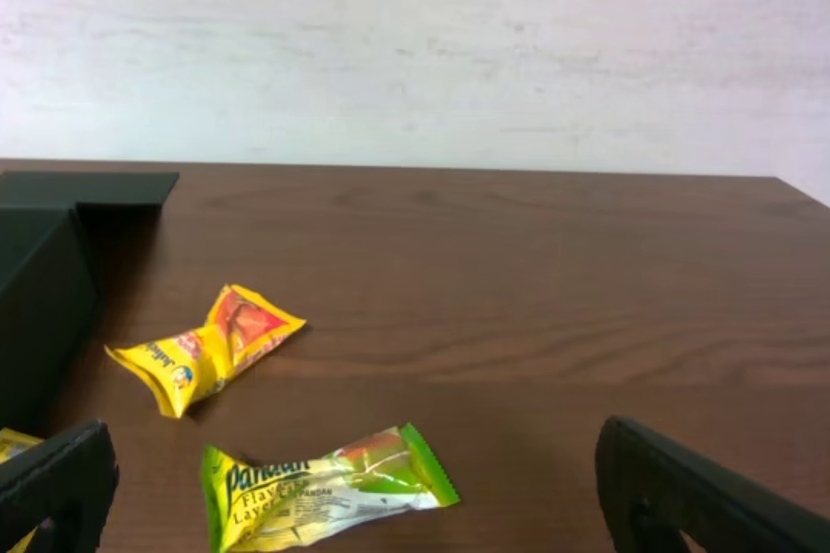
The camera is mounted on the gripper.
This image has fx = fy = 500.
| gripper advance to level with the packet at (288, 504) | 9 centimetres |
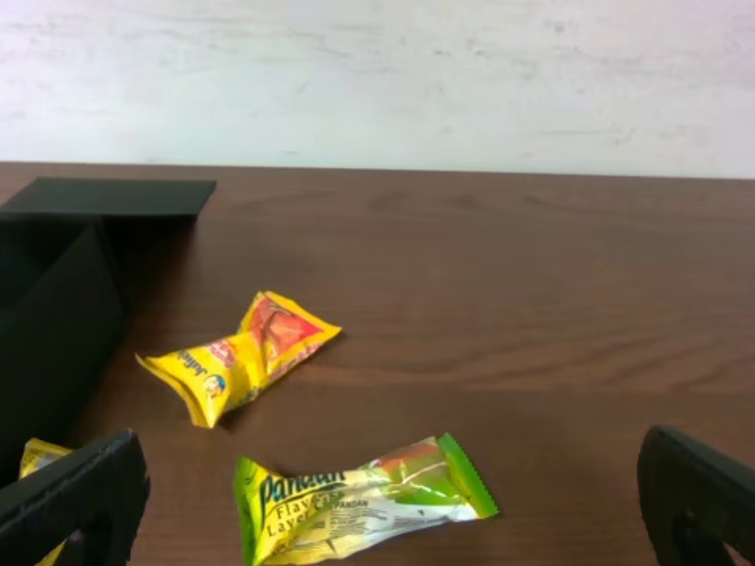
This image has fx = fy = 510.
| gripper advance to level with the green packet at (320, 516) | 9 centimetres |
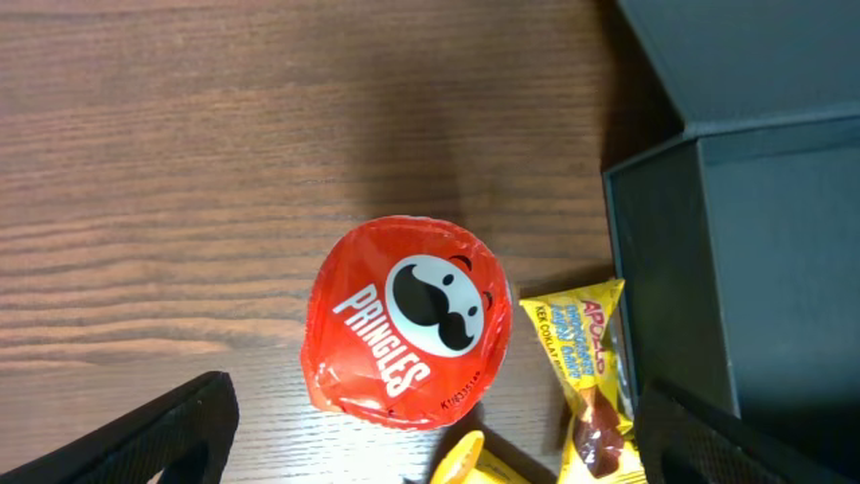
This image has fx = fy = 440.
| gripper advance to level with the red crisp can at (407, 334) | 4 centimetres |
